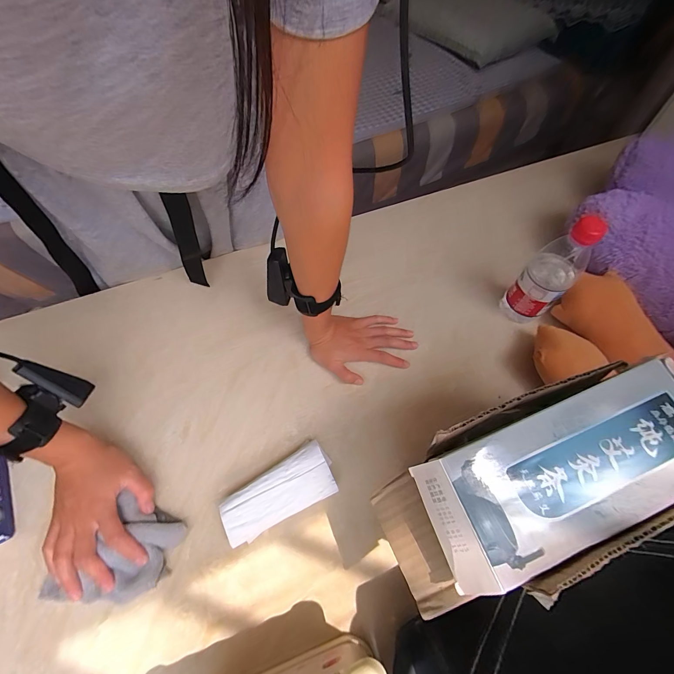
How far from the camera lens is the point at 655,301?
0.466m

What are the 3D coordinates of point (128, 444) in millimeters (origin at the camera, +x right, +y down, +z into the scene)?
(-270, 139, 426)

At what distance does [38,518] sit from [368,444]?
0.405m

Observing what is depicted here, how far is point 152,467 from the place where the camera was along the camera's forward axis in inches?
16.26

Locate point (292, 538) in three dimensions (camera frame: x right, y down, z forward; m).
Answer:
(-0.051, 0.231, 0.377)

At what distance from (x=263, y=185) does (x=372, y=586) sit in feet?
1.728

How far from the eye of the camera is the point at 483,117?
1.160 m

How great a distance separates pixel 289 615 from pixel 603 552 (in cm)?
30.0

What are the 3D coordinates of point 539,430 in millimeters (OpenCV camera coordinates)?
(151, 70, 245)

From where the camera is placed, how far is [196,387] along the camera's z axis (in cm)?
46.4

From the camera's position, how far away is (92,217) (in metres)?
0.436

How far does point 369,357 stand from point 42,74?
39.7 cm

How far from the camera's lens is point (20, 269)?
93.7 cm

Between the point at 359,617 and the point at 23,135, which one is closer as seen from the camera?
the point at 23,135

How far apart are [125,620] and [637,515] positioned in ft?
1.556

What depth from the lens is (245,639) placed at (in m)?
0.336

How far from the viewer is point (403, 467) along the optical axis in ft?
1.351

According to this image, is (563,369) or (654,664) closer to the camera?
(654,664)

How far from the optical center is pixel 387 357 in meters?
0.473

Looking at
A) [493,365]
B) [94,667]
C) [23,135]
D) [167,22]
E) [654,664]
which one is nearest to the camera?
[167,22]

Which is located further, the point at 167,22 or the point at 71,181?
the point at 71,181

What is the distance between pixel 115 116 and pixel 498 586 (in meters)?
0.369

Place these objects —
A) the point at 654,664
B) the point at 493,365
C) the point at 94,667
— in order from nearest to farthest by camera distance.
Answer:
the point at 654,664, the point at 94,667, the point at 493,365
